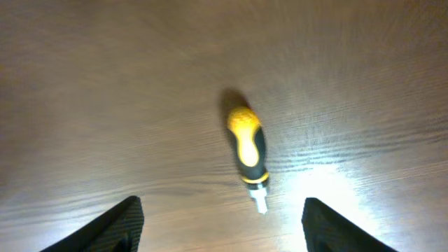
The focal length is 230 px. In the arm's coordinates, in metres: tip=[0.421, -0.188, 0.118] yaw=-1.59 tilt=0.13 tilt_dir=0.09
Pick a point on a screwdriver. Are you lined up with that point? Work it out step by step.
Screwdriver: pixel (243, 121)
Spot straight below the gripper: (224, 123)
Error right in the image: about 0.015 m
Error up in the image: about 0.010 m
Image right, in the arm's axes = (cos(yaw), sin(yaw)) = (cos(-1.59), sin(-1.59)) = (-0.019, -1.000)
Image up, in the arm's axes = (-sin(yaw), cos(yaw)) = (1.000, -0.019)
Move = error right * image right + error up * image up = 0.015 * (-0.019, -1.000) + 0.010 * (1.000, -0.019) = (0.010, -0.015) m
New position = tip + move = (0.421, -0.188) + (0.010, -0.015) = (0.431, -0.203) m
Distance to move = sqrt(0.010^2 + (-0.015)^2) = 0.018 m
Lined up (within 0.02 m)? 0.018 < 0.02, so yes
